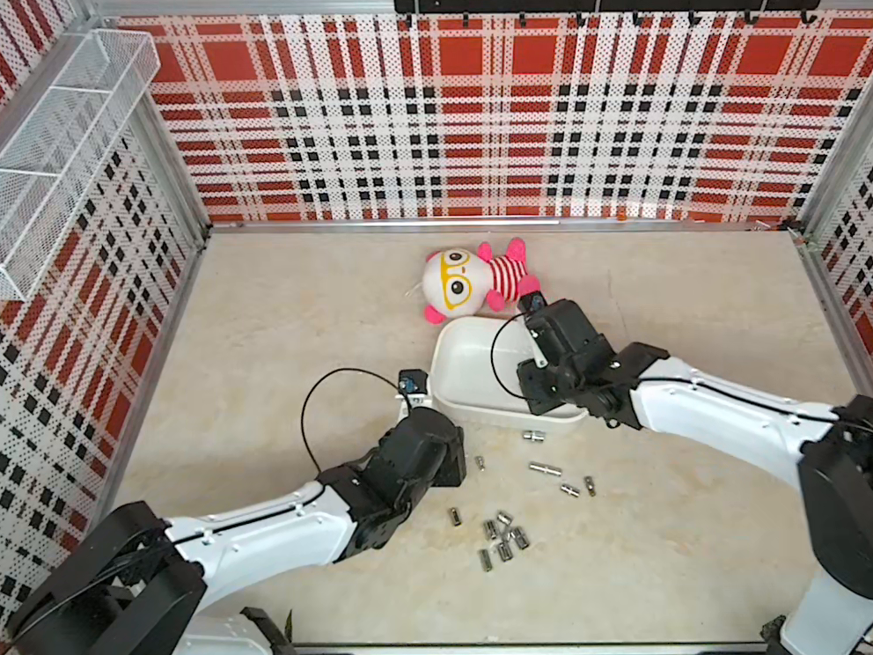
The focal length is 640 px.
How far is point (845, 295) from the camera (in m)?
1.179
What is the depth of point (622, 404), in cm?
64.0
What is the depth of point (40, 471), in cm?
83.1
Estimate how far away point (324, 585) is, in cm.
82.9
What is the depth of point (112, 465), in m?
0.983
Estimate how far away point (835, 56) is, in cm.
100.6
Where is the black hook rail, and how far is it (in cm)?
(465, 3), 89.6 cm
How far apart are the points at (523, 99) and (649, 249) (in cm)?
36.1
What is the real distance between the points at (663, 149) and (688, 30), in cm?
23.6
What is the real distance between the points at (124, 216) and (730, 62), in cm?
100.6
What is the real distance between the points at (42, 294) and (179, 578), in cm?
57.5
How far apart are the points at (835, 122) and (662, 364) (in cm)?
72.6
